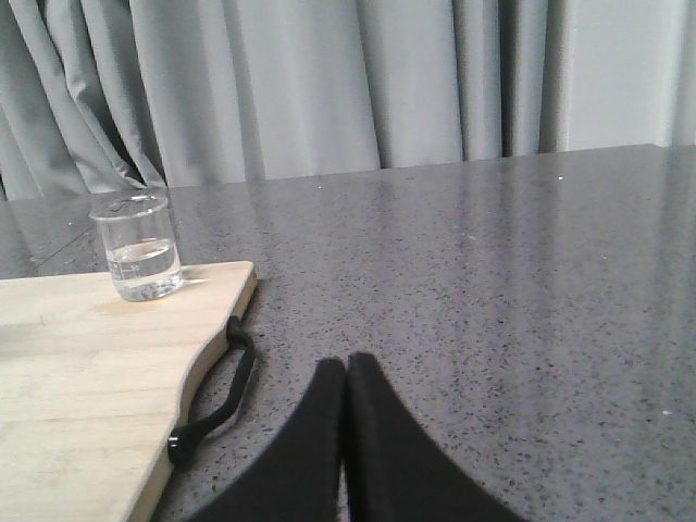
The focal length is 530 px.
Should the TCP slide left or right to align with the black handle strap seen at (240, 380)?
(A) left
(B) right
Answer:
(A) left
If we only count the gripper's forward direction, how far is the black handle strap seen at (240, 380) from the fingertips?
(A) 0.069 m
(B) 0.133 m
(C) 0.487 m
(D) 0.254 m
Answer:
(B) 0.133 m
